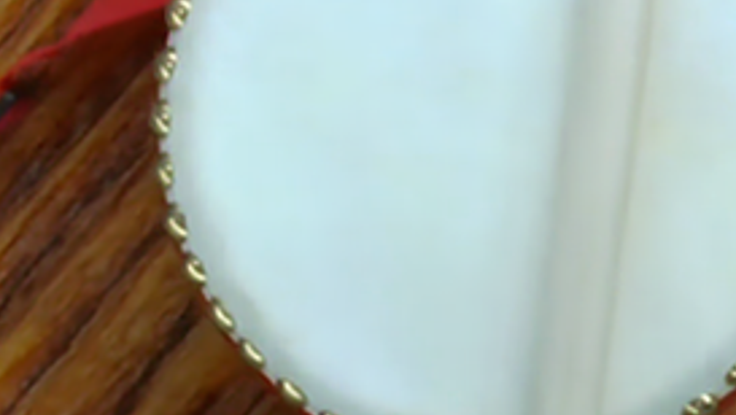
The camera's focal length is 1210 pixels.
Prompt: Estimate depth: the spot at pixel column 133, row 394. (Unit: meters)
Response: 0.402 meters

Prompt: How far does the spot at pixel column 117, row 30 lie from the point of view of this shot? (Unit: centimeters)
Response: 40.5 centimeters

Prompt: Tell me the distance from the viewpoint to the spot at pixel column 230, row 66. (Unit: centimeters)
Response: 28.5 centimeters

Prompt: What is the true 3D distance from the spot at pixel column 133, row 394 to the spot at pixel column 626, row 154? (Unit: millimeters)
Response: 202 millimeters

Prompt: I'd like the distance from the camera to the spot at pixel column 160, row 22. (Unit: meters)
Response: 0.404 meters

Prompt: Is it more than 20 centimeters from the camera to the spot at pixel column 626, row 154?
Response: Yes

